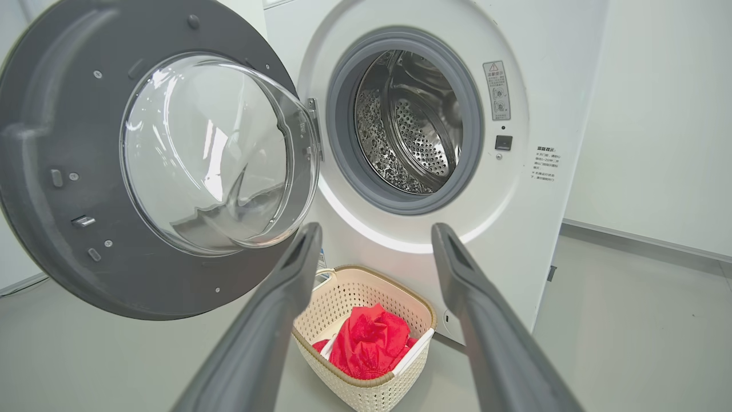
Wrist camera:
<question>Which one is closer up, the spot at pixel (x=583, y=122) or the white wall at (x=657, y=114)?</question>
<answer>the spot at pixel (x=583, y=122)</answer>
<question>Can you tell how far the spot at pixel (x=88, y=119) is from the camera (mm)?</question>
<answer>241mm</answer>
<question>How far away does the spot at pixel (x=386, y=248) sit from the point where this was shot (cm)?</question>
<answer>58.4cm</answer>
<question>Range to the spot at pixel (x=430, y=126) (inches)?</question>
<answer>17.8in</answer>
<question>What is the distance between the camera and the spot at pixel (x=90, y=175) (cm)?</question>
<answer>24.7cm</answer>
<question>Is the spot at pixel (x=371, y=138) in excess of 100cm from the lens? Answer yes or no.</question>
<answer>no</answer>
